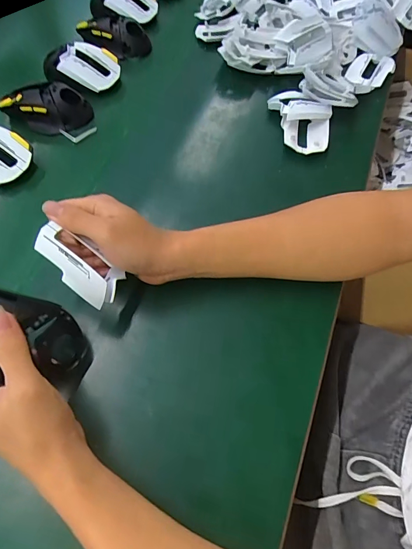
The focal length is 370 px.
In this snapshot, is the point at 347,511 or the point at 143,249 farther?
the point at 347,511

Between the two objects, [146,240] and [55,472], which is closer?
[55,472]

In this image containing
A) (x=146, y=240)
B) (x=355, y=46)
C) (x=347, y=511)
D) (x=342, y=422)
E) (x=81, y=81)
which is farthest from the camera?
(x=355, y=46)

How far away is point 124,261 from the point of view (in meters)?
0.315

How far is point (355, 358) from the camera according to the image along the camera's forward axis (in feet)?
1.597

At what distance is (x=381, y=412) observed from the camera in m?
0.430

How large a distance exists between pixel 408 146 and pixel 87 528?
0.703 meters

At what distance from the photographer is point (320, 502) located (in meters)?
0.389

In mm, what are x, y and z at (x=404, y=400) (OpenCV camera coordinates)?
(231, 146, 424)

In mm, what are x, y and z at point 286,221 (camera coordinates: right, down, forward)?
(76, -50, 344)

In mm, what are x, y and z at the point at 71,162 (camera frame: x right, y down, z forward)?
(-175, -146, 475)

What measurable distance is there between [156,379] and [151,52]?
0.499 meters

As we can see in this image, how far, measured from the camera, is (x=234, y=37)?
51.4 cm

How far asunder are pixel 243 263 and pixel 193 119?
0.238m

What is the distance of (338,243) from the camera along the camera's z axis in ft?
1.125

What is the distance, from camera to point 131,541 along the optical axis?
0.235 meters

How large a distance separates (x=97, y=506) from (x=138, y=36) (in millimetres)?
597

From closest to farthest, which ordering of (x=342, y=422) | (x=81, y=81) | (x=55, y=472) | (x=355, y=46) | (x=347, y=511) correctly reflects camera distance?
(x=55, y=472) < (x=347, y=511) < (x=342, y=422) < (x=81, y=81) < (x=355, y=46)

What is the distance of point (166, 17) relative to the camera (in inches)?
23.88

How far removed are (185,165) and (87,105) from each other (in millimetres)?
155

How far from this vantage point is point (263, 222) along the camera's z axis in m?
0.345

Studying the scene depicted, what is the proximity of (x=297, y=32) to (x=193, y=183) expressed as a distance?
25.9 cm

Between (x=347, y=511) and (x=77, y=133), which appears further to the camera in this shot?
(x=77, y=133)
